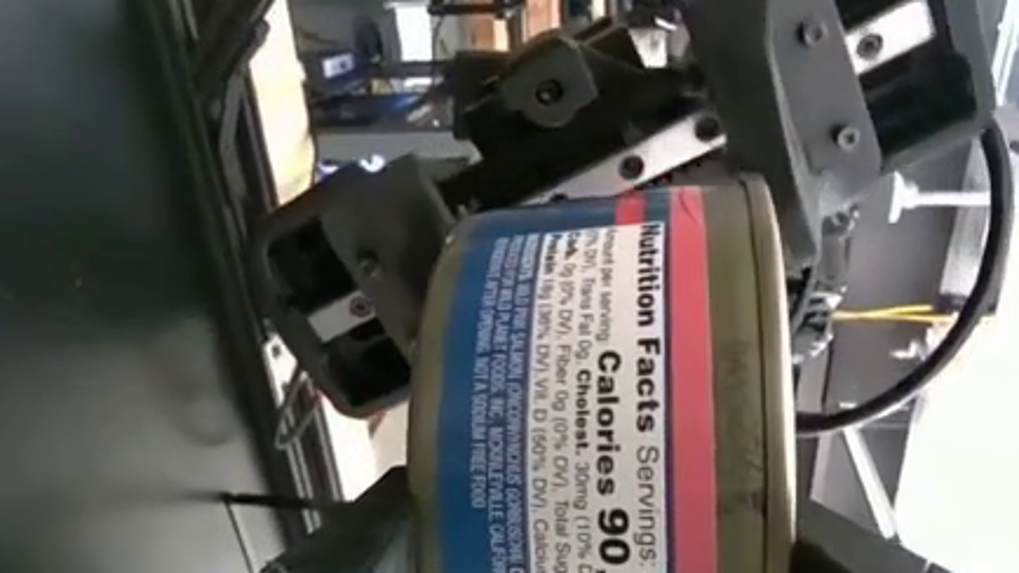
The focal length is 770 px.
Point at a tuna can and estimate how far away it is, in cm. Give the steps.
Pixel: (602, 428)
Opposite edges: (409, 461), (792, 461)
Apparent size = 792 - 409 = 383 px
Physical size ≈ 4.4 cm
Depth = focal length * physical size / apparent size = 770 * 4.4 / 383 = 8.8 cm
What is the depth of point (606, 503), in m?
0.085
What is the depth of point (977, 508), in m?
4.216
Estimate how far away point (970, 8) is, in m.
0.173
